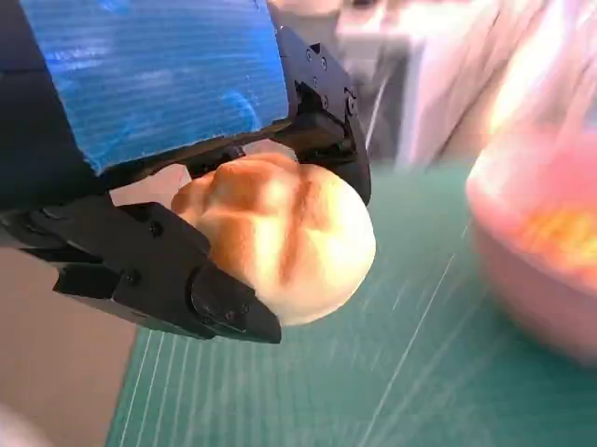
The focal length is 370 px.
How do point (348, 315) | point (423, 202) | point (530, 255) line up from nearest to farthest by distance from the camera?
point (530, 255), point (348, 315), point (423, 202)

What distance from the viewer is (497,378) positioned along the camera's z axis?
9.16 inches

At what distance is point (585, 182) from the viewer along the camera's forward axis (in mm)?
313

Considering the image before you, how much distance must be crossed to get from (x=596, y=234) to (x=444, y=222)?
12.3cm

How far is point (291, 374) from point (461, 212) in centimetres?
25.7

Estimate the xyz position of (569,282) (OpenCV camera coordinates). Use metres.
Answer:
(0.140, 0.029, 0.186)

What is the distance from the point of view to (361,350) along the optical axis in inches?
10.01

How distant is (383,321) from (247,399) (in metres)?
0.112

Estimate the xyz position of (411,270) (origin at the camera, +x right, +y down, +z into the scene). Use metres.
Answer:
(0.100, 0.039, 0.318)

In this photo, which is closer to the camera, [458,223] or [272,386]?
[272,386]

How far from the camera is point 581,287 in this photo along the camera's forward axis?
0.182 m

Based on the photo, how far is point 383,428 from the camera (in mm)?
210

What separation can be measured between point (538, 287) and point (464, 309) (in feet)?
0.263

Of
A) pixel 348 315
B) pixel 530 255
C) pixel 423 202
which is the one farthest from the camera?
pixel 423 202

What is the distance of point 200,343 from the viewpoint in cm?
26.3

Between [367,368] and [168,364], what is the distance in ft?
0.444

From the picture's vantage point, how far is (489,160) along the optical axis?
296 mm

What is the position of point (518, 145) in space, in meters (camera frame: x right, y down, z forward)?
(0.190, -0.069, 0.312)

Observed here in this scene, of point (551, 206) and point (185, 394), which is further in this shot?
point (551, 206)

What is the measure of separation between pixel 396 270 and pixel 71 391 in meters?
0.258

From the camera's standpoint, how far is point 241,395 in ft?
0.757

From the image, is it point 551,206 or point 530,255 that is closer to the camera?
point 530,255

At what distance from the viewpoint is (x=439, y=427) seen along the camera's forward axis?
0.209 m
